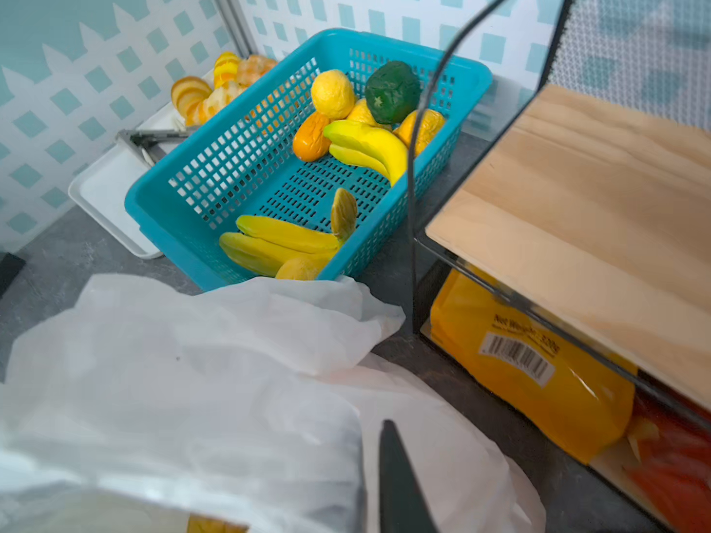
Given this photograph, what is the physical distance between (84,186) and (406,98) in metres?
0.545

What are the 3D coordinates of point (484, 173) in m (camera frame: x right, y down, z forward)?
(0.082, -0.055, 0.203)

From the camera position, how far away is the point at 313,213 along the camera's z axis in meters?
0.436

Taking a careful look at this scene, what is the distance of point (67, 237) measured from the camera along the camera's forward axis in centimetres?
51.5

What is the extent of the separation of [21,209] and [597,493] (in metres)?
0.852

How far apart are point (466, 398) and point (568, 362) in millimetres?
116

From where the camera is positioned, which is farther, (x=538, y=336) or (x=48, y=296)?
(x=48, y=296)

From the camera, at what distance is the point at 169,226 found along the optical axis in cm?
35.5

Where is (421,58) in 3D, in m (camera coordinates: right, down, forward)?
(0.082, -0.238, 0.390)

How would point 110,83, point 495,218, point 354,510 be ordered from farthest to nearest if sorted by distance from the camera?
point 110,83 → point 495,218 → point 354,510

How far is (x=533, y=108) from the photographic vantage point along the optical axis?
0.222 m

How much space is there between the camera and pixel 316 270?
313 millimetres

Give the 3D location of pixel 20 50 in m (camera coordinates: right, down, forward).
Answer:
(-0.484, -0.293, 0.489)

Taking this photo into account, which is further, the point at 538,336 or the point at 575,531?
the point at 575,531

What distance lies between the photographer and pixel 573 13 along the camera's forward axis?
19.8 cm

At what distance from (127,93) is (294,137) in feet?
1.253

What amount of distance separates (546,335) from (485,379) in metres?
0.065

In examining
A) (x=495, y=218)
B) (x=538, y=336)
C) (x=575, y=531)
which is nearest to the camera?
(x=495, y=218)

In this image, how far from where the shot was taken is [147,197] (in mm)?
372

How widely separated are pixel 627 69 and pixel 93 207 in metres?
0.675

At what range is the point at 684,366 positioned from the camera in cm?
13.3

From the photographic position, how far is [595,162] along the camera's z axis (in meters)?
0.191

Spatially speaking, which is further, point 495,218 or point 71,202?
point 71,202
